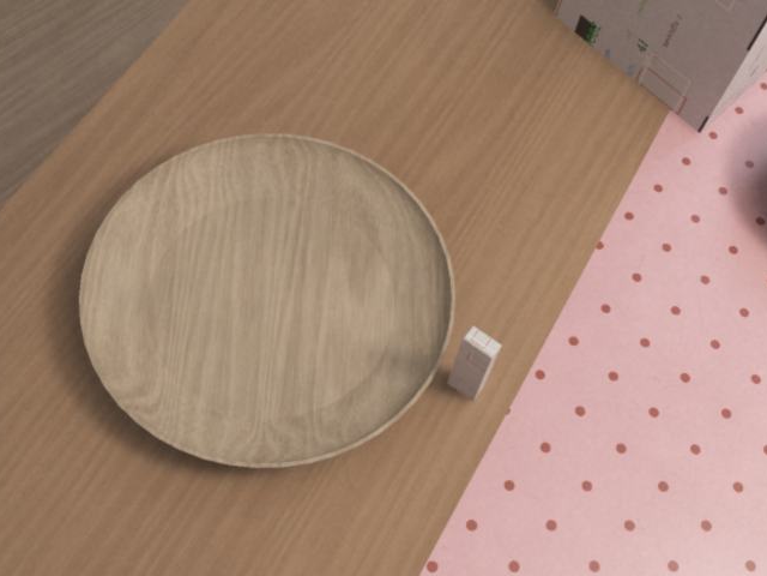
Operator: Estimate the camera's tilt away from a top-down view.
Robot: 27°
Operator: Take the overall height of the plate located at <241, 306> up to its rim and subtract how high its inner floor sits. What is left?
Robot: 1.9 centimetres
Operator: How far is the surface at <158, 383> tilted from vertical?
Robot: 70°
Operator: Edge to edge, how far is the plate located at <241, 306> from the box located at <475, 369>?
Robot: 0.7 centimetres
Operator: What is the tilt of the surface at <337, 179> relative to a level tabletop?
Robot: 26°
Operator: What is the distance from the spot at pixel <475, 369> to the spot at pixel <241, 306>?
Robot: 14.2 centimetres
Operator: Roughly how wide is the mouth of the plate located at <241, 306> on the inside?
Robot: 20.2 centimetres
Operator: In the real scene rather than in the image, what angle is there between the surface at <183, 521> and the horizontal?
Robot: 0°
